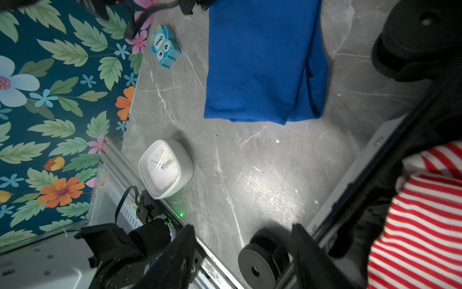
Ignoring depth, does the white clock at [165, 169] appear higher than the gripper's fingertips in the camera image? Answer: yes
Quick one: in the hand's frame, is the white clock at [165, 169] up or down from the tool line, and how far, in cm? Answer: down: 9.3 cm
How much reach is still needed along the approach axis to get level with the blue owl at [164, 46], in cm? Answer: approximately 29.7 cm
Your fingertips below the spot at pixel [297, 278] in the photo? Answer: no
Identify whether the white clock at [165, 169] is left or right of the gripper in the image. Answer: left
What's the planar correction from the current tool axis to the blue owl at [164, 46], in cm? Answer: left: 14.4 cm, then up: 9.9 cm
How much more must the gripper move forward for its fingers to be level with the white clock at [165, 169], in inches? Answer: approximately 7.3 in
